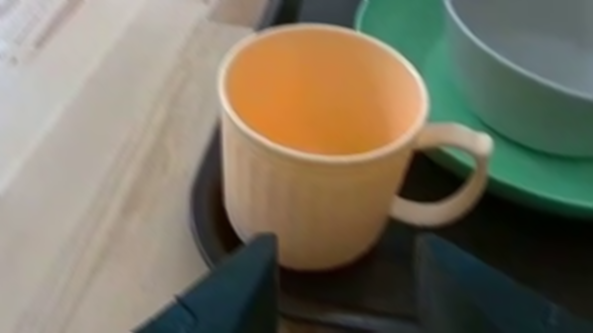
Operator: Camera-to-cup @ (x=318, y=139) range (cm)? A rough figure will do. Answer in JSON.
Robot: {"value_cm": 28}
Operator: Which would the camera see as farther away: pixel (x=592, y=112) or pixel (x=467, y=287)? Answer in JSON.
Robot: {"value": "pixel (x=592, y=112)"}
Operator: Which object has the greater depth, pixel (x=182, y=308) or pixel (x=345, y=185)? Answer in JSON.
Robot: {"value": "pixel (x=345, y=185)"}
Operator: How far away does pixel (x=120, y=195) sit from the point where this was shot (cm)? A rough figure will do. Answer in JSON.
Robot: {"value_cm": 29}
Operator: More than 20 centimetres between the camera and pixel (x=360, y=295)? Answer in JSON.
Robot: {"value": true}
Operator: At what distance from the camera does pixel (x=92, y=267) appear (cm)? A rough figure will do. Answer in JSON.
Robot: {"value_cm": 26}
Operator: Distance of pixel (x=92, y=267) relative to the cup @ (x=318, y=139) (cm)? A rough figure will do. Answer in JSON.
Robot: {"value_cm": 13}
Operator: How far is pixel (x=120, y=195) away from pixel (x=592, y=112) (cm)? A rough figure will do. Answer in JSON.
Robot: {"value_cm": 25}
